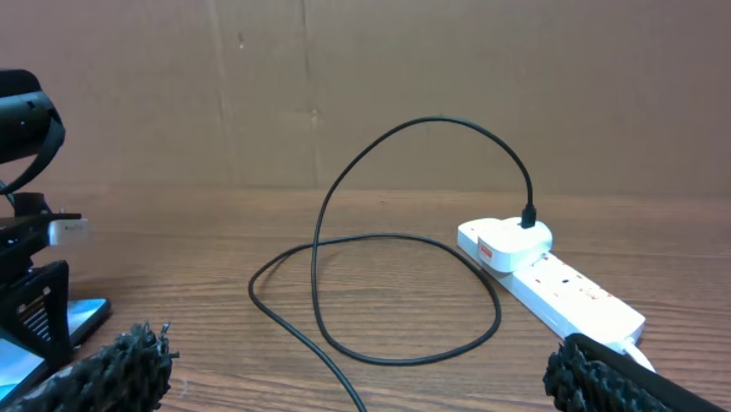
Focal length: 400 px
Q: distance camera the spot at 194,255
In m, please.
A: 0.481 meters
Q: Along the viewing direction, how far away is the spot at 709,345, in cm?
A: 32.0 centimeters
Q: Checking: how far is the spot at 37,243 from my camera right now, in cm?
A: 30.9 centimeters
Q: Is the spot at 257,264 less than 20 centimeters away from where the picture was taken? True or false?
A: False
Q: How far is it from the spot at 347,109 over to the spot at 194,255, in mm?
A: 296 millimeters
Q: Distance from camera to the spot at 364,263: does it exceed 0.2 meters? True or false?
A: True
